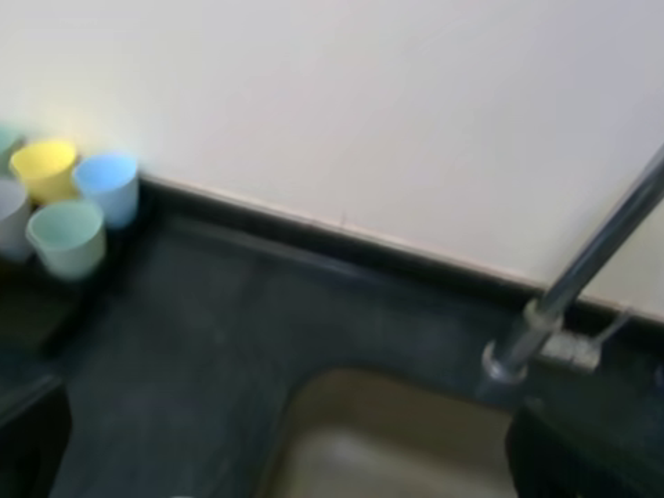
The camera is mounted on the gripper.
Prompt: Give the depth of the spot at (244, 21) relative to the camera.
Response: Somewhere near 17.2 inches.

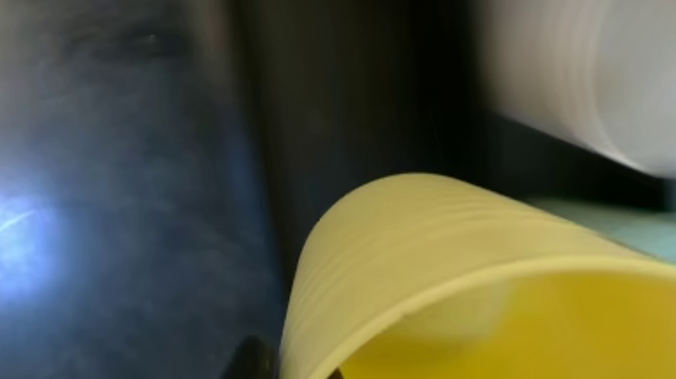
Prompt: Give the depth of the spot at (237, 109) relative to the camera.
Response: Somewhere near 9.6 inches.

